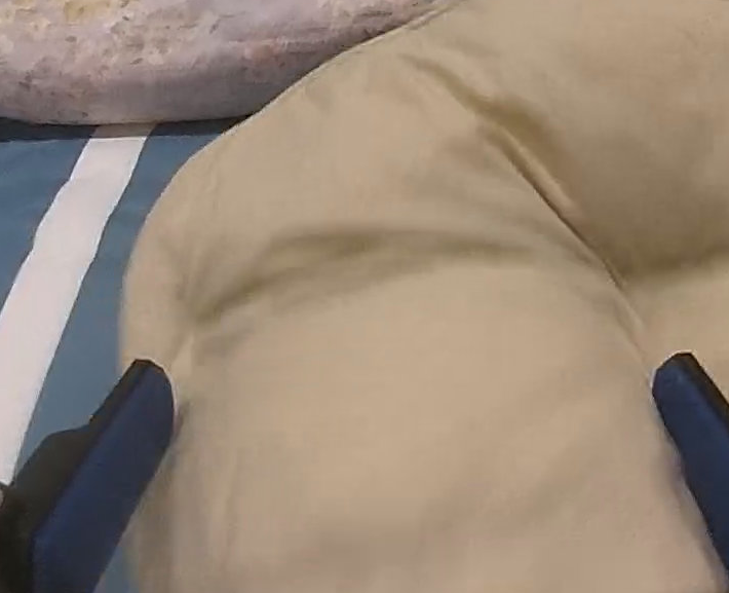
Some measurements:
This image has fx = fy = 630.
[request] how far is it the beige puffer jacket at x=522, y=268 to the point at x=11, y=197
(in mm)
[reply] Around 212 millimeters, point to point.
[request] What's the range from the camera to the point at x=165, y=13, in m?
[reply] Approximately 0.218 meters.
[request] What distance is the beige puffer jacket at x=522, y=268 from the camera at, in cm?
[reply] Its depth is about 10.9 centimeters.
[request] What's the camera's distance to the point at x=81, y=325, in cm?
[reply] It's about 19.3 centimeters away.
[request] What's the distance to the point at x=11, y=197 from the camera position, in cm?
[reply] The depth is 22.8 centimeters.
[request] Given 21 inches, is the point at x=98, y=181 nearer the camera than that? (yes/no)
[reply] Yes
